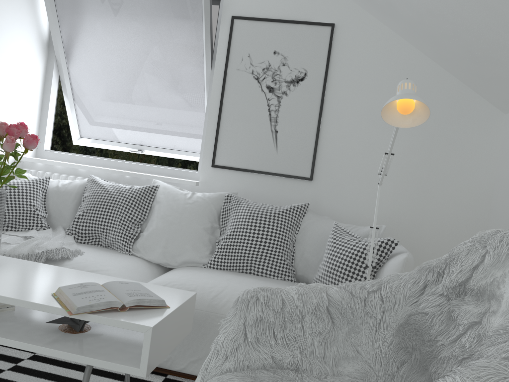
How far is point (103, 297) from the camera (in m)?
1.525
